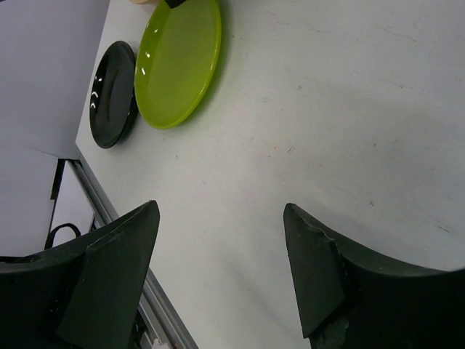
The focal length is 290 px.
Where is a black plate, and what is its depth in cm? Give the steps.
Pixel: (112, 83)
Edges: (113, 43), (113, 145)
Size in the image = 145 - 43 = 102 px
True size ~ 14.9 cm
Distance = focal length * true size / size in the image = 290 * 14.9 / 102 = 42.4 cm
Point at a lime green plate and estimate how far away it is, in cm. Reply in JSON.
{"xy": [178, 62], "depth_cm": 30.4}
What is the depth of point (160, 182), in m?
0.327
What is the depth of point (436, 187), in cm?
14.3
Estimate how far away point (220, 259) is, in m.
0.250
